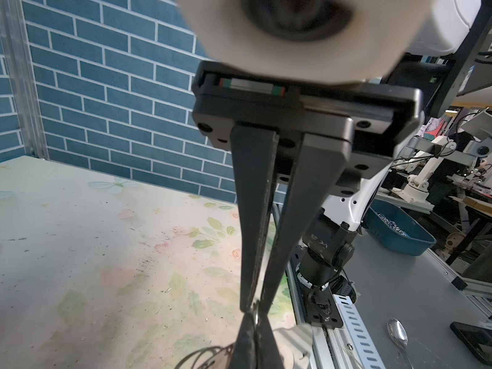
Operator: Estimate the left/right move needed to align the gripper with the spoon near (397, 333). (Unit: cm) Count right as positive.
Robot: 26.0
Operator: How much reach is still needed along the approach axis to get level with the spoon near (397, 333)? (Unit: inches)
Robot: 6.6
